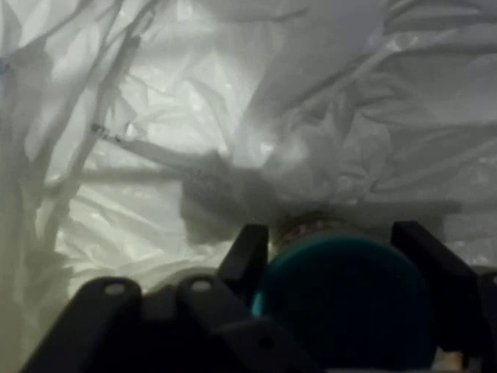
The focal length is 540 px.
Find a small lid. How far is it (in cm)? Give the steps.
Pixel: (347, 299)
Edges: (263, 273), (434, 321)
Span in pixels = sqrt((434 - 263)^2 + (321 - 273)^2) = 178 px
Real span ≈ 4.6 cm
Depth = focal length * real span / span in pixels = 540 * 4.6 / 178 = 14.0 cm
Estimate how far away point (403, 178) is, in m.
0.177
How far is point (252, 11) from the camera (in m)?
0.162
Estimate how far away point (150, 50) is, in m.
0.165
